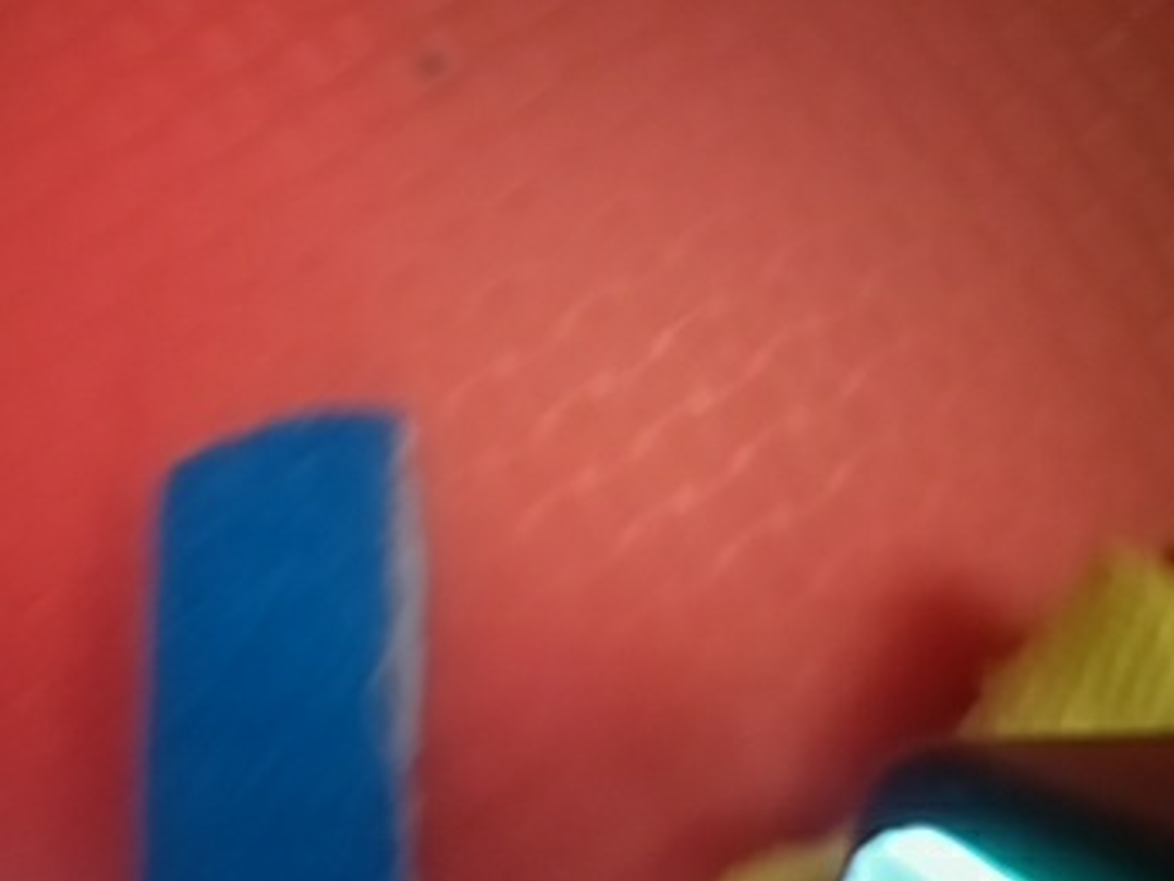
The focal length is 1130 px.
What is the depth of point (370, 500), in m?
0.114
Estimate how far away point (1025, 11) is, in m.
0.134
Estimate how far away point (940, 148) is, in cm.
13.3
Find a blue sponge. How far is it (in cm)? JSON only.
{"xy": [278, 759], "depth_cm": 11.3}
